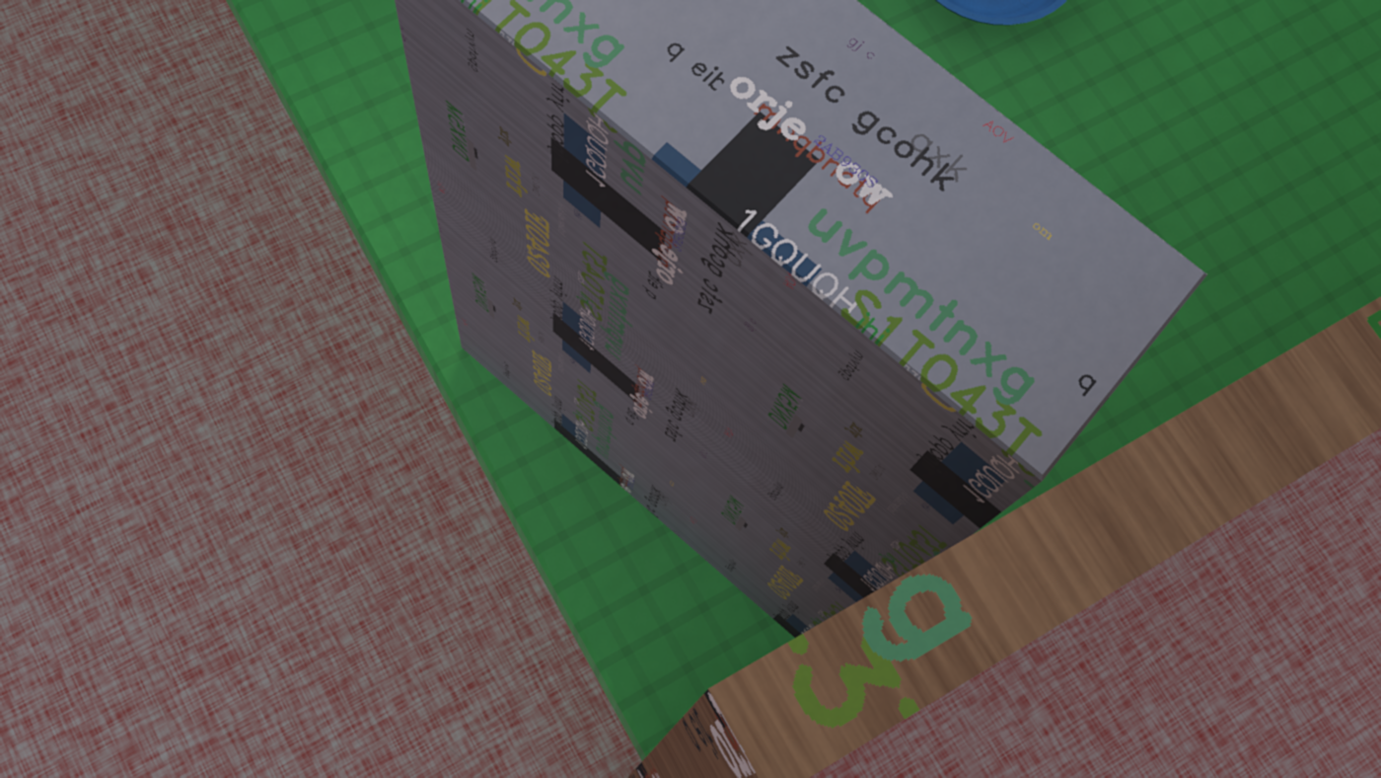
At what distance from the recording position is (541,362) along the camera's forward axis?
47.9 centimetres

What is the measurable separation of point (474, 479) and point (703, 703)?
3.776 feet

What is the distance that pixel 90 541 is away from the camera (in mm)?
1320

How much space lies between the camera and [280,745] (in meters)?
1.278

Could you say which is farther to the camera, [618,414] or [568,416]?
[568,416]

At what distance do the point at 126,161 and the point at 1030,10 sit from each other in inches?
43.56

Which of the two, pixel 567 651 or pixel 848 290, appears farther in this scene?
pixel 567 651

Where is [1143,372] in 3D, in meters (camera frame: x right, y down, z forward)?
(0.183, -0.007, 0.570)

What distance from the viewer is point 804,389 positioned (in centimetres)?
32.8

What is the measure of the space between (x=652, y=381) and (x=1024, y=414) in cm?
14.9

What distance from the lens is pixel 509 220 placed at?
1.270 ft

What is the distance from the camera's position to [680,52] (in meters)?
0.299

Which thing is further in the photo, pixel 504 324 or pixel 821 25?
pixel 504 324

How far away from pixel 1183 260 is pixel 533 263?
183 millimetres

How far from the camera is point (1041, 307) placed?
0.288 metres

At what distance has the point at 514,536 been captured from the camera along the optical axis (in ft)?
4.450

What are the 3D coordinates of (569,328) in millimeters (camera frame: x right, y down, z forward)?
(-36, -18, 425)
